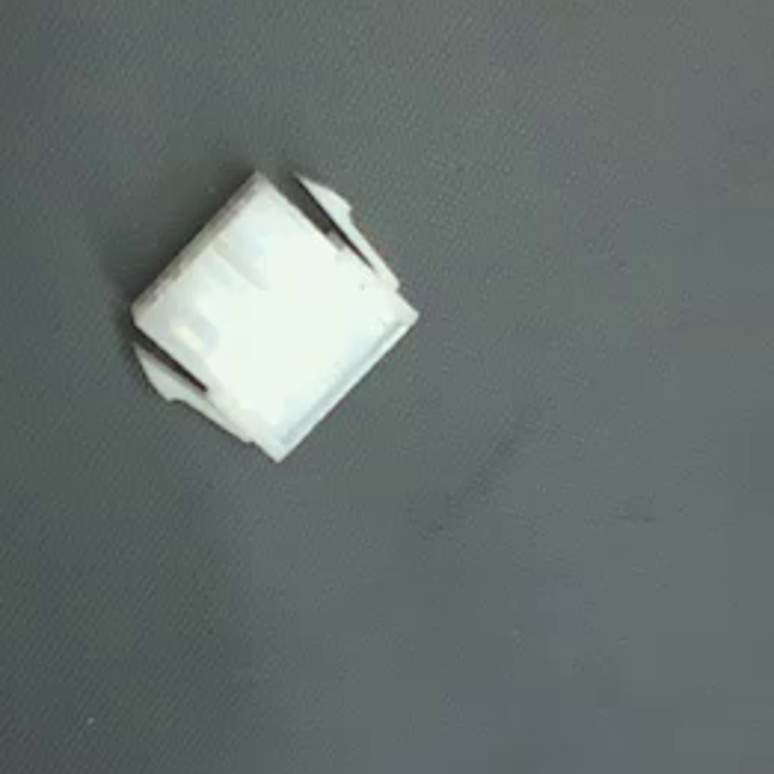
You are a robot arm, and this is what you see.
Width-wise, the white terminal near (274, 312) comes in at 2.9 centimetres.
